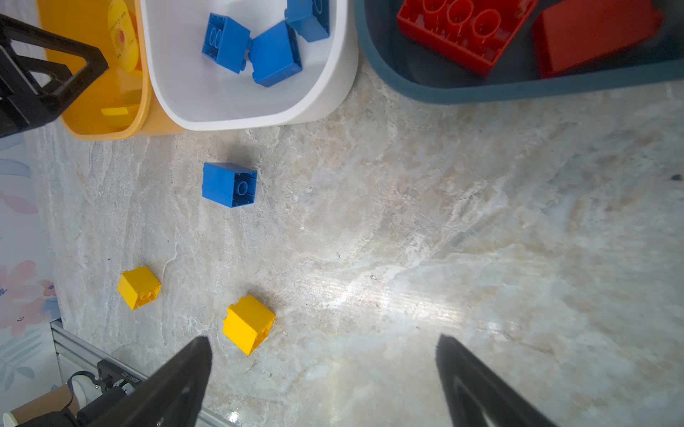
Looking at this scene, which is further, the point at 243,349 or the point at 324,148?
the point at 243,349

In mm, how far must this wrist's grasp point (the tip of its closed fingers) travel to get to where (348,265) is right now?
124

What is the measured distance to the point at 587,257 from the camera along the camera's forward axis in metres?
0.148

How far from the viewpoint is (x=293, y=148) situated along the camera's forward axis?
0.724 feet

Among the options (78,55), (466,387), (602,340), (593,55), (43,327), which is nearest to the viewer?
(466,387)

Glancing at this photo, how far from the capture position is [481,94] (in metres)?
0.104

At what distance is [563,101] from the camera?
5.60 inches

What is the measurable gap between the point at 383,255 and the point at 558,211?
116 mm

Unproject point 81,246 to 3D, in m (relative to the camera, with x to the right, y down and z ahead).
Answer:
(-0.430, 0.054, 0.425)

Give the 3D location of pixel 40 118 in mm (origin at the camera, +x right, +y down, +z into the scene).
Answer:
(-197, -62, 166)

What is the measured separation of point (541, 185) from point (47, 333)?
2.938 feet

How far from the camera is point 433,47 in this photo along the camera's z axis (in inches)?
6.04

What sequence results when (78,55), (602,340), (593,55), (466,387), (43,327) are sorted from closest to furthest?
1. (466,387)
2. (593,55)
3. (602,340)
4. (78,55)
5. (43,327)

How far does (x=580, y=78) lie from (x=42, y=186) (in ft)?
2.379

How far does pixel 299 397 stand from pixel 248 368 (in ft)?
0.236

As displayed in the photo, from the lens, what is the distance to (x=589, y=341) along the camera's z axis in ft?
0.507

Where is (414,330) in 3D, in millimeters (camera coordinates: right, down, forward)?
(76, 92, 201)

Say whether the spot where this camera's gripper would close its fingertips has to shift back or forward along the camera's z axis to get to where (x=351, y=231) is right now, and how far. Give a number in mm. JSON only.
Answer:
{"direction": "forward", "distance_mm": 116}

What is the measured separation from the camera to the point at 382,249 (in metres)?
0.202

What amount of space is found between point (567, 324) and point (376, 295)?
0.127 metres

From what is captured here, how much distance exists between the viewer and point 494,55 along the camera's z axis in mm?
138

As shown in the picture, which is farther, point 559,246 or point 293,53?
point 293,53

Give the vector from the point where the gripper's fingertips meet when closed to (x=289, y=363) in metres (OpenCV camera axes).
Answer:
(-0.037, 0.104, 0.170)

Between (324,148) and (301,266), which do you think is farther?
(301,266)

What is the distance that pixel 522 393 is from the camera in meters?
0.175

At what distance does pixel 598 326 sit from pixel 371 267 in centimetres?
14.6

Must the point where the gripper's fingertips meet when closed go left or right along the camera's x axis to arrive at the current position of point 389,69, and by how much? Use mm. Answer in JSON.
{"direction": "right", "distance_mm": 33}
